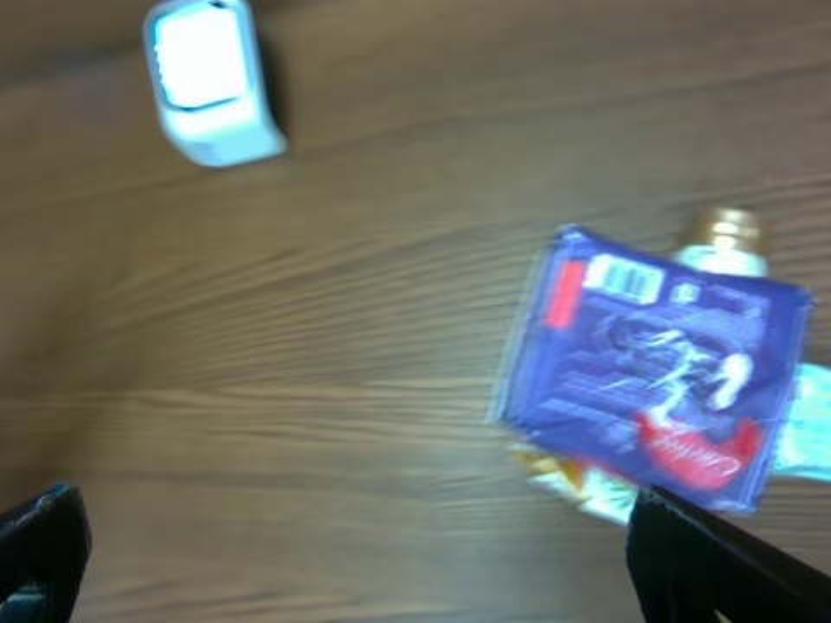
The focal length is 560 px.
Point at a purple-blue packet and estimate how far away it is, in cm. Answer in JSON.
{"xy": [650, 388], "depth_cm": 29.1}
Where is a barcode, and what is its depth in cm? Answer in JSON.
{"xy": [624, 277], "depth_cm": 29.8}
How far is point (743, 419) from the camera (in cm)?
28.3
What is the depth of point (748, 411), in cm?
28.3
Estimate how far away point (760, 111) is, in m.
0.396
